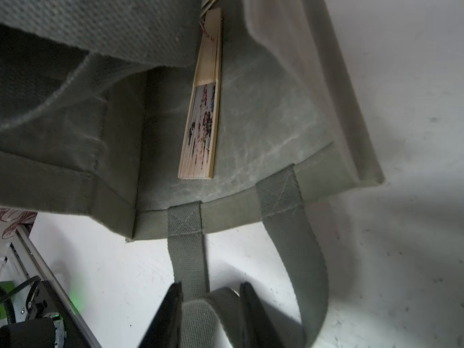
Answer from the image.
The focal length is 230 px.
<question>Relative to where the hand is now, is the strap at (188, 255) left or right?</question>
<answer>Left.</answer>
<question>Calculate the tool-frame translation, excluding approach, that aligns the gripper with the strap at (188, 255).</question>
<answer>2.1 centimetres to the left and 8.5 centimetres down.</answer>
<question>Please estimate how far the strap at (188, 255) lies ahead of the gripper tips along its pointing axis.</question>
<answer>9.9 centimetres.</answer>
